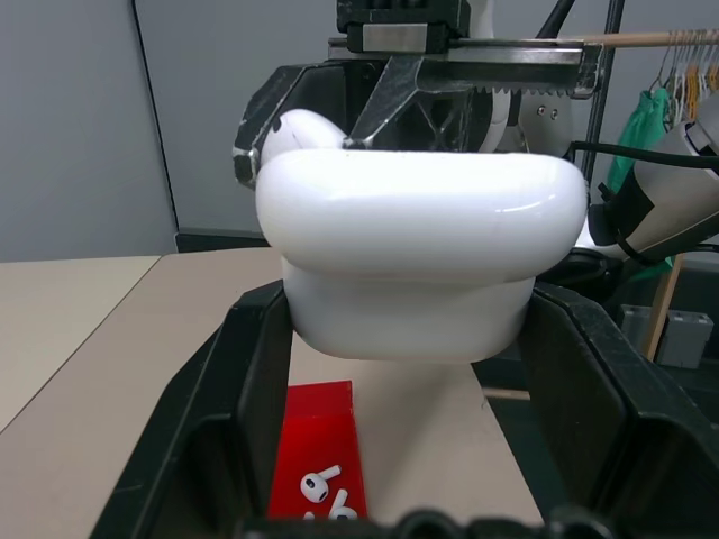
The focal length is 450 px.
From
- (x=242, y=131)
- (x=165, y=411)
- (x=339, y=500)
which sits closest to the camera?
(x=165, y=411)

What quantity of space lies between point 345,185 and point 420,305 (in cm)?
3.0

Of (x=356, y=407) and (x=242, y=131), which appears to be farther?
(x=356, y=407)

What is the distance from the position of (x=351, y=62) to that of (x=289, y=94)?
33mm

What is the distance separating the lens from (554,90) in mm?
106

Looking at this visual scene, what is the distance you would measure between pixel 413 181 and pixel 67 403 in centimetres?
42.9

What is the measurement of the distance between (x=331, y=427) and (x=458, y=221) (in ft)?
0.98

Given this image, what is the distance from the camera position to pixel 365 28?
0.12 m

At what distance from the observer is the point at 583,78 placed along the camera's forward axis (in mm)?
102

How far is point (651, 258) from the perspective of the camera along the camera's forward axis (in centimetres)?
31.8

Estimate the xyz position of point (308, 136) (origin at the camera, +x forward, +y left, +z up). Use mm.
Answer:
(84, 10, 26)

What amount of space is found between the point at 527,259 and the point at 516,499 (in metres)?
0.25

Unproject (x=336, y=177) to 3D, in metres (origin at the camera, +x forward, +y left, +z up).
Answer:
(0.066, 0.003, 0.014)

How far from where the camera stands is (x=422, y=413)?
0.34m

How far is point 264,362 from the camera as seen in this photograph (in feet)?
0.24

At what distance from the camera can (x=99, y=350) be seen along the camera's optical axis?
45.3 centimetres

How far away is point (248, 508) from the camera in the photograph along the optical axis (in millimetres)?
67

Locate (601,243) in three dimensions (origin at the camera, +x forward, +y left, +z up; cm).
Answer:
(32.6, -18.0, 2.1)

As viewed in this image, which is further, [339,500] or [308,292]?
[339,500]

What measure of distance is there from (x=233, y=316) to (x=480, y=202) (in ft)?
0.15

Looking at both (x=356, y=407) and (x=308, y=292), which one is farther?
(x=356, y=407)

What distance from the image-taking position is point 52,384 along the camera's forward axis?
0.41 m

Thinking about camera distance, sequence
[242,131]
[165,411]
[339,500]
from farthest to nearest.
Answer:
[339,500], [242,131], [165,411]
